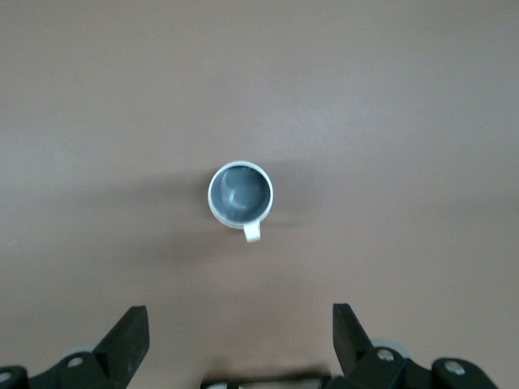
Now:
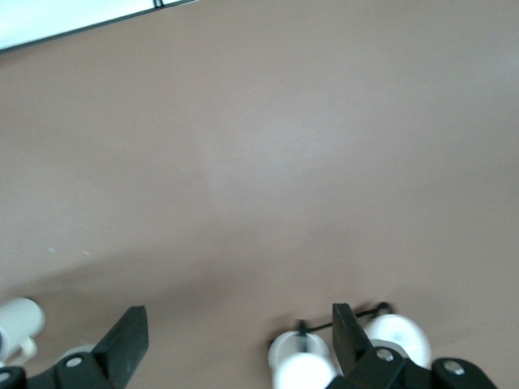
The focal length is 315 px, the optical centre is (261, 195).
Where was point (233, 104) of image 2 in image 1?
[209, 108]
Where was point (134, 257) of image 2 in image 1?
[65, 261]
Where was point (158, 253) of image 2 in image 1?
[93, 262]
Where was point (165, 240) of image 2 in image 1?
[104, 249]
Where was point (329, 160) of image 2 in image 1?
[311, 197]
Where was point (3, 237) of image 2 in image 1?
out of view
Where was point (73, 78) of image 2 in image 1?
[22, 37]
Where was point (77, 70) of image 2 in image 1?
[28, 28]
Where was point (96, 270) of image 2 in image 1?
[20, 266]
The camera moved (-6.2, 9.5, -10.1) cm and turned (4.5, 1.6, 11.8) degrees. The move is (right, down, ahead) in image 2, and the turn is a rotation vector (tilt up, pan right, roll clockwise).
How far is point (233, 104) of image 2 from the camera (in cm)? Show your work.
Same point in image 1: (209, 108)
Lens distortion: small
With the camera's turn undone = (209, 108) rotated by (-4.5, -1.6, -11.8) degrees = (187, 147)
Disparity in x = 187 - 233 = -46 px
Pixels from centre = 187 - 261 = -74 px
Depth = (focal length * move right - pixels from centre * move ahead) / disparity = (315 * (-6.2) - (-74) * (-10.1)) / (-46) = (-1953 - 747.4) / (-46) = -2700.4 / (-46) = 58.7 cm
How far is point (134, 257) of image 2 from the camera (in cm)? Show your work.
Same point in image 1: (65, 261)
Lens distortion: small
With the camera's turn undone = (65, 261) rotated by (-4.5, -1.6, -11.8) degrees = (69, 330)
Disparity in y = 330 - 257 = 73 px
Pixels from centre = 330 - 195 = 135 px
Depth = (focal length * move down - pixels from centre * move ahead) / disparity = (315 * 9.5 - 135 * (-10.1)) / 73 = (2992.5 - (-1363.5)) / 73 = 4356 / 73 = 59.7 cm
